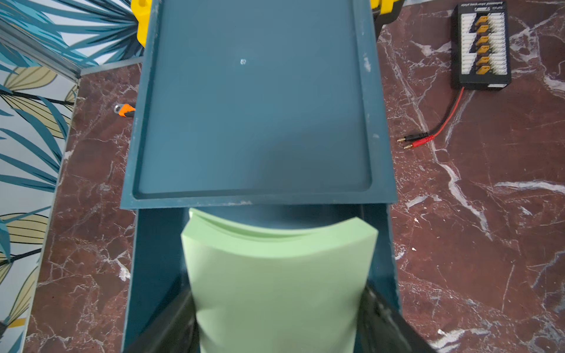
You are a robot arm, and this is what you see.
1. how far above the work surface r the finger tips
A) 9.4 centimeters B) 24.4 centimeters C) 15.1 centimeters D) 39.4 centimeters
B) 24.4 centimeters
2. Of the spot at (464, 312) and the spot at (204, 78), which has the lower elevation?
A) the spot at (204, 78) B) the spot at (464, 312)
B) the spot at (464, 312)
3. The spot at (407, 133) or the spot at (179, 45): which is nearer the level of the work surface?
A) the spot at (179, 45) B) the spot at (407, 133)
B) the spot at (407, 133)
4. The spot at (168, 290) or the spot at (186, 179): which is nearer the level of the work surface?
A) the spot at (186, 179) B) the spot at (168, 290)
B) the spot at (168, 290)
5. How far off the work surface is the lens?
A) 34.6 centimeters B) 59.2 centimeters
A) 34.6 centimeters
